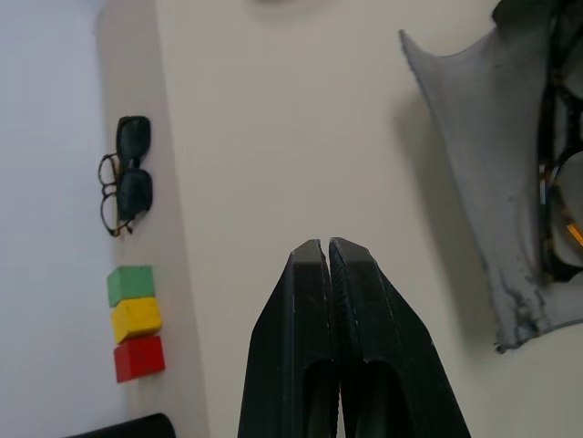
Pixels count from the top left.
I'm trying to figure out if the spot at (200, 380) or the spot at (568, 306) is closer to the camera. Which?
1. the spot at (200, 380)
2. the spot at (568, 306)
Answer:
2.
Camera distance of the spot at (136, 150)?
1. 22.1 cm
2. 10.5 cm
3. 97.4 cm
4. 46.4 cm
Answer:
4.
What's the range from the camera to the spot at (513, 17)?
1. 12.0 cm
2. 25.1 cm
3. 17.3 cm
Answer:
3.
